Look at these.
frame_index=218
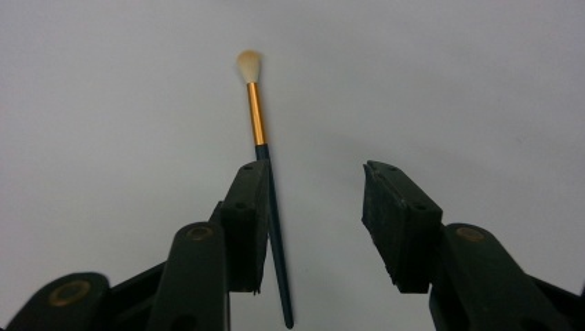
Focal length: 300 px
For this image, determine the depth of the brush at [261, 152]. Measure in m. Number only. 0.169
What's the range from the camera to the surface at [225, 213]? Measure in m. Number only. 0.072
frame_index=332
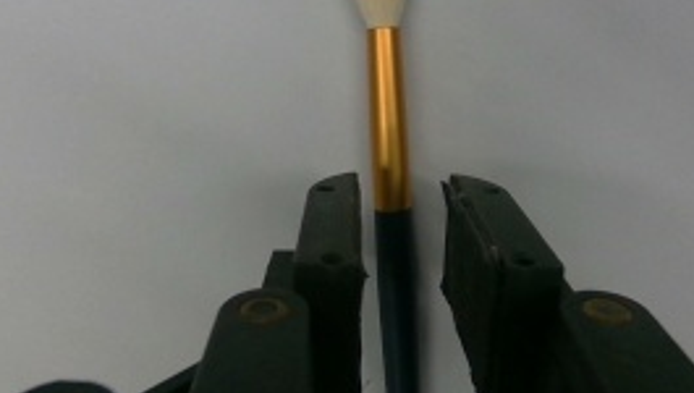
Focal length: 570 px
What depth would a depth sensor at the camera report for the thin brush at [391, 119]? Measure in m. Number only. 0.109
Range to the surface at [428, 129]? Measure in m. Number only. 0.115
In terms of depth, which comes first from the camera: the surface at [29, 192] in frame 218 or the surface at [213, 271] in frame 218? surface at [213, 271] in frame 218
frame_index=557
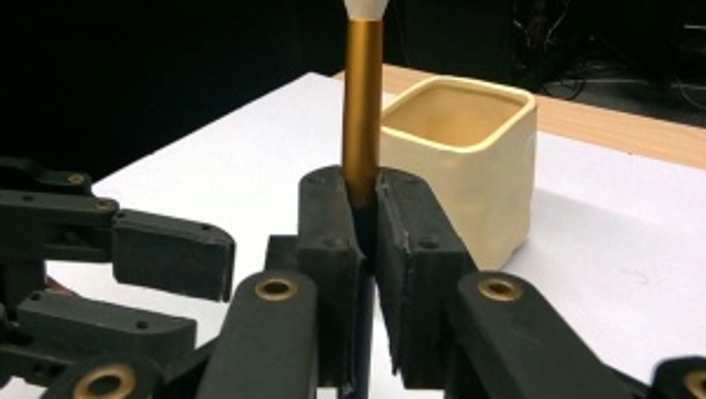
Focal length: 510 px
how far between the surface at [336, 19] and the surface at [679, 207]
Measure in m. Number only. 1.464
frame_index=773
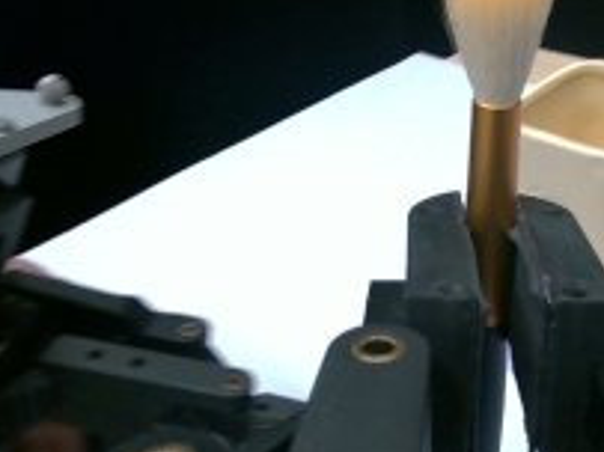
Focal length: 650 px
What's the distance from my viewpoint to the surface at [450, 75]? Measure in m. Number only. 0.605
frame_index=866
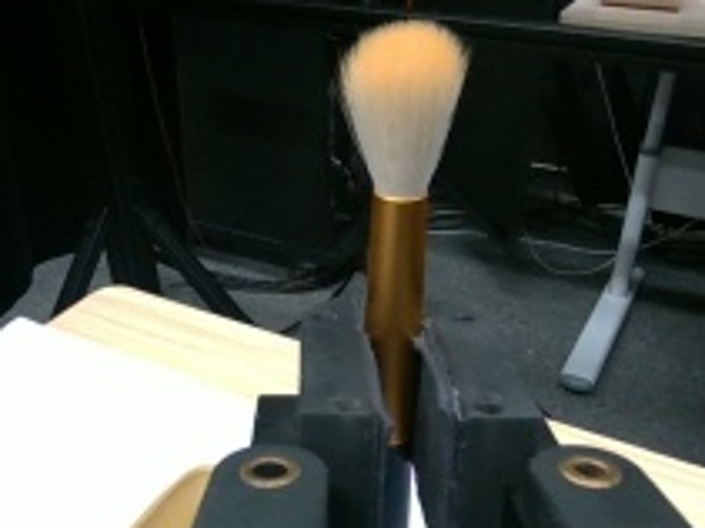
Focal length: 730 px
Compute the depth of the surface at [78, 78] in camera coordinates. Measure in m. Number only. 1.418
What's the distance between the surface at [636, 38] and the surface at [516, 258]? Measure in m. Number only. 1.050
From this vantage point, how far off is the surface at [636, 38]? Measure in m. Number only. 0.963
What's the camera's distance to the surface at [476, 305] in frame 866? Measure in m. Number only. 1.780
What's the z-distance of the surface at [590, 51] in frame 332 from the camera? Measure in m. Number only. 0.110
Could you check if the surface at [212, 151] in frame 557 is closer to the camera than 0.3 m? No
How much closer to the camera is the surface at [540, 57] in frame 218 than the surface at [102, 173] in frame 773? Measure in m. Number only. 1.065
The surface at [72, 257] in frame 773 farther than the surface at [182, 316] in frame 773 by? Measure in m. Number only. 0.329
